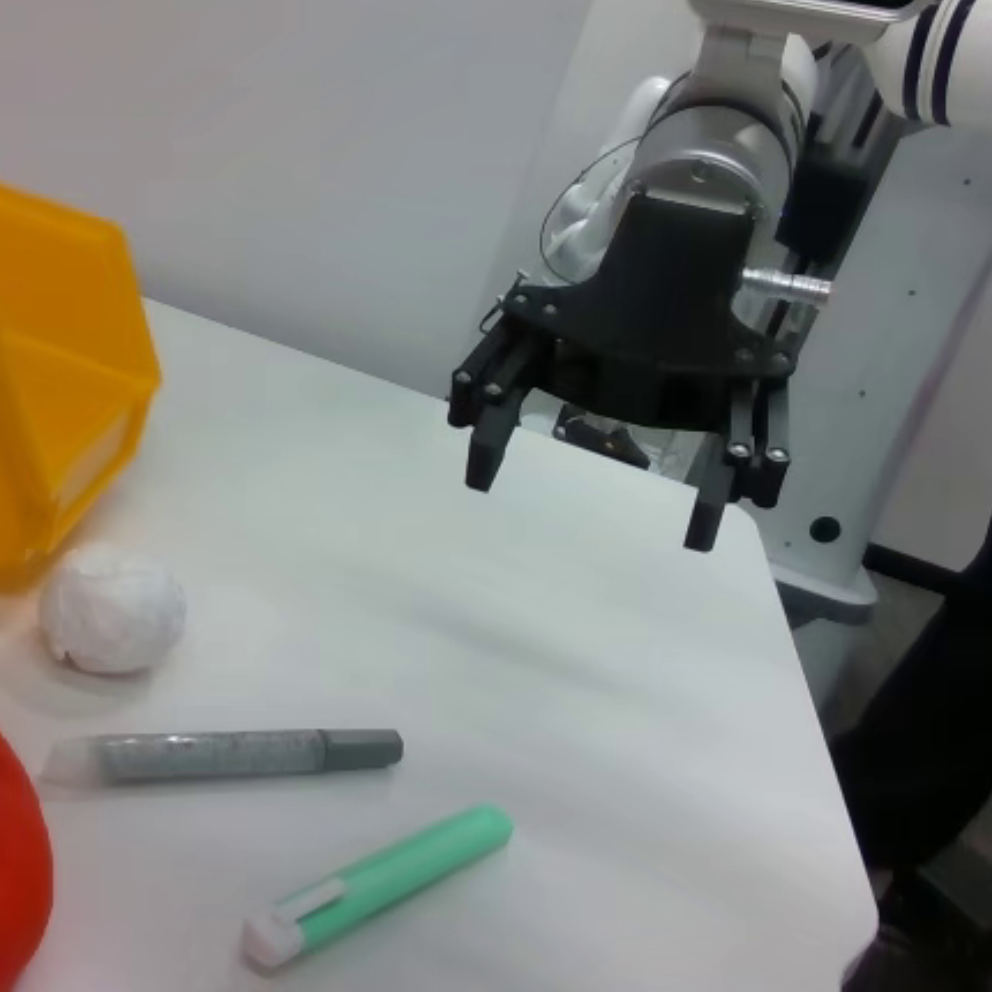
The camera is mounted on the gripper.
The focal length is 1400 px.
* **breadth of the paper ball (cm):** 5.1
